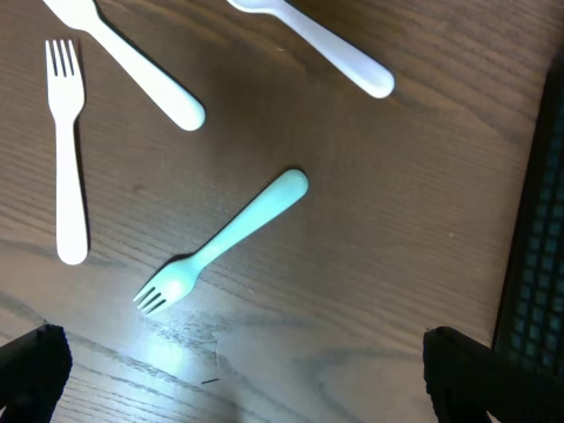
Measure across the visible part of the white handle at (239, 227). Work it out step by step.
Real size ≈ 10.5 cm
Edges: (196, 263), (304, 175)
Size in pixels = √((304 - 196)² + (263 - 175)²) = 139 px
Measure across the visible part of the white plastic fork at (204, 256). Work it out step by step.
Real size ≈ 16.0 cm
Edges: (140, 308), (305, 176)
Size in pixels = √((305 - 140)² + (308 - 176)²) = 211 px
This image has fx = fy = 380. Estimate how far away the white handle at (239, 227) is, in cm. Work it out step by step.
Distance = focal length · real size / size in pixels = 380 · 10.5 / 139 = 28.7 cm
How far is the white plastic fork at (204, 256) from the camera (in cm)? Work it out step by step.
Distance = focal length · real size / size in pixels = 380 · 16.0 / 211 = 28.8 cm
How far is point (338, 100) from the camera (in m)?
0.288
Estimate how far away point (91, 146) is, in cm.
28.5
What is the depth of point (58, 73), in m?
0.280
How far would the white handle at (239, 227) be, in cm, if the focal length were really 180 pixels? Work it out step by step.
Distance = focal length · real size / size in pixels = 180 · 10.5 / 139 = 13.6 cm
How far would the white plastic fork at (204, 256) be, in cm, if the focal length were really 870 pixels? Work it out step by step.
Distance = focal length · real size / size in pixels = 870 · 16.0 / 211 = 66.0 cm
